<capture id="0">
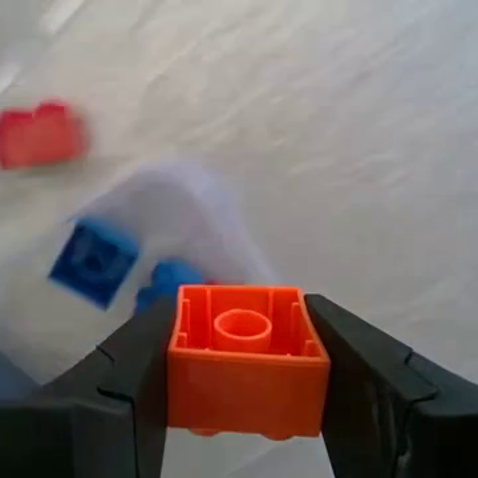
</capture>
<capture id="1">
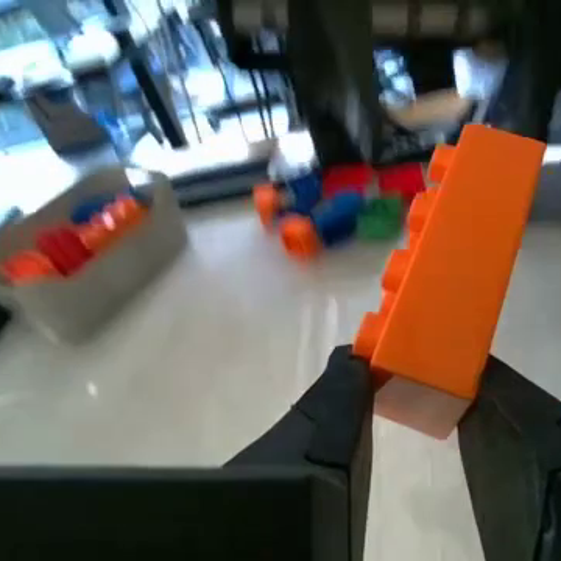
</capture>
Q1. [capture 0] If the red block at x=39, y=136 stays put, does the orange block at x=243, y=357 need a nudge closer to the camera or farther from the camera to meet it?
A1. farther

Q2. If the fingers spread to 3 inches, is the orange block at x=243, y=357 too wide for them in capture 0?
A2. no

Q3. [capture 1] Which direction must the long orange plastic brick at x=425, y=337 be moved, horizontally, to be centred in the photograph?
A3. left

